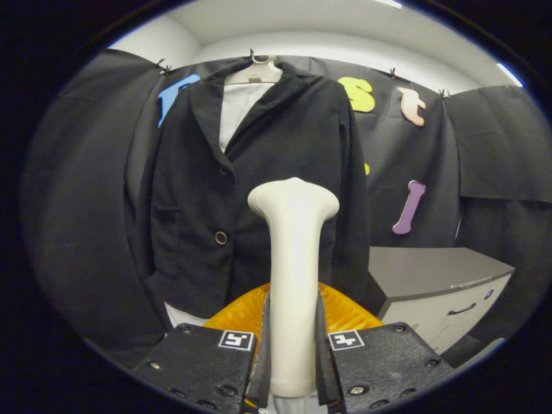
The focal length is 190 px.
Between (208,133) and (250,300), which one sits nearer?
(250,300)

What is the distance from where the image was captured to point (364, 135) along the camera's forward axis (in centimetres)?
68.4

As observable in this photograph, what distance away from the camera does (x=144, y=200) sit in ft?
1.056

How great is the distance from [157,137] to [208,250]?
317mm

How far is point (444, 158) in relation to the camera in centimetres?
64.7

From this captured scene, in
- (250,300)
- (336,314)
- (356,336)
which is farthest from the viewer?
(250,300)

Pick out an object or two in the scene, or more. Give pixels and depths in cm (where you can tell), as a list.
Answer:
- grey cabinet [434,276]: 23.9 cm
- cream garment steamer [294,253]: 12.2 cm
- white hanger [255,72]
- black jacket [199,190]: 29.7 cm

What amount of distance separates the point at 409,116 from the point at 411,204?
527mm

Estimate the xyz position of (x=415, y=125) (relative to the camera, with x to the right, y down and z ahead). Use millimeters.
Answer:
(688, -486, 646)

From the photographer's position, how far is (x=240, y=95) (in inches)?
11.91

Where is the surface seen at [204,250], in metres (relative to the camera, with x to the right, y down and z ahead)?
(-0.121, 0.083, 0.285)

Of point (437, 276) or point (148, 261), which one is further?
point (148, 261)

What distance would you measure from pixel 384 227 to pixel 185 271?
0.785 metres

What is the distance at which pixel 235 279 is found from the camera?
28.6cm

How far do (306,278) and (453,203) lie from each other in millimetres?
1045

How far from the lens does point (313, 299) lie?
10.2 centimetres

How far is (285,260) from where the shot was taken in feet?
0.394

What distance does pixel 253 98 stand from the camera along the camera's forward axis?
0.301 m
